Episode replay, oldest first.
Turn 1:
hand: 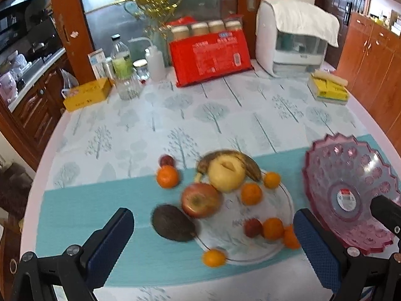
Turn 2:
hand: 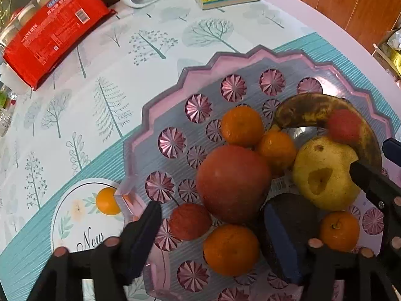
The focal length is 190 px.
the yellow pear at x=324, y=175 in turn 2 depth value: 13.8 cm
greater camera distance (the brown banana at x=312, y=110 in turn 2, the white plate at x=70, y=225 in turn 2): the white plate
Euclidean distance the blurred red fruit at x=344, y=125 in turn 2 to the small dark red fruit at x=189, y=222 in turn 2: 14.8 cm
